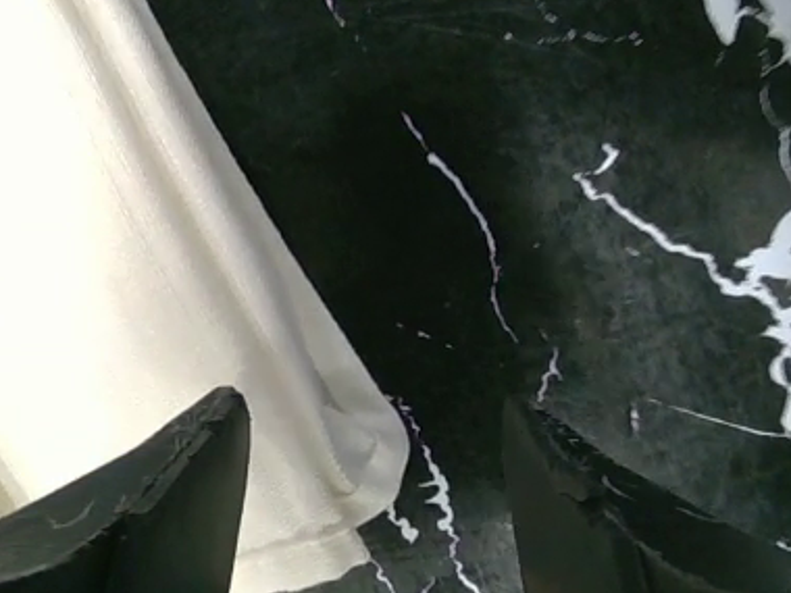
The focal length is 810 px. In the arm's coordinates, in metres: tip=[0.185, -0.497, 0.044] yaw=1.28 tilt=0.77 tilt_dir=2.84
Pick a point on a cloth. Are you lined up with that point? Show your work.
Cloth: at (1, 248)
Spot straight below the gripper: (378, 388)
Offset right in the picture ~ -0.083 m
Offset up in the picture ~ 0.029 m
Picture right, in the arm's axes = (cos(yaw), sin(yaw)) = (cos(1.28), sin(1.28)) = (0.287, 0.958)
Picture up, in the arm's axes = (-sin(yaw), cos(yaw)) = (-0.958, 0.287)
Move = offset right * picture right + offset up * picture up = -0.083 * (0.287, 0.958) + 0.029 * (-0.958, 0.287) = (-0.052, -0.071) m
Goal = tip + move = (0.185, -0.497) + (-0.052, -0.071) = (0.133, -0.568) m
Length of the move = sqrt((-0.052)**2 + (-0.071)**2) = 0.088 m
Lined up (within 0.02 m)? 0.088 >= 0.02, so no
